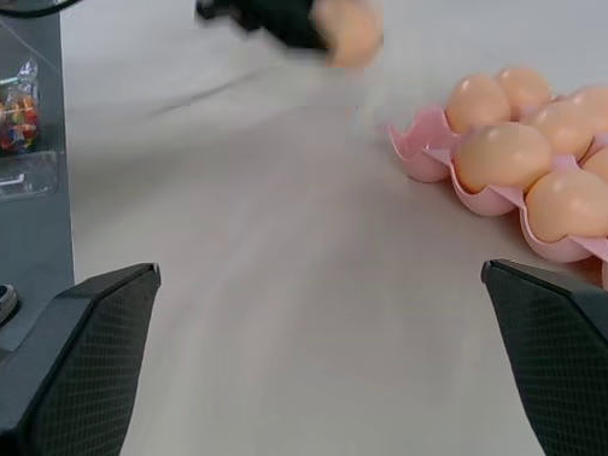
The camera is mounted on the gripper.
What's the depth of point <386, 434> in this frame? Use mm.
184 millimeters
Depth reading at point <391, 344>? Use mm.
217 millimeters
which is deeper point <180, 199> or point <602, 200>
point <180, 199>
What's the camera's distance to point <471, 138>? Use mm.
273 millimeters
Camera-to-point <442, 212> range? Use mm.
288 millimeters
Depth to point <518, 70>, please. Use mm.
313 millimeters
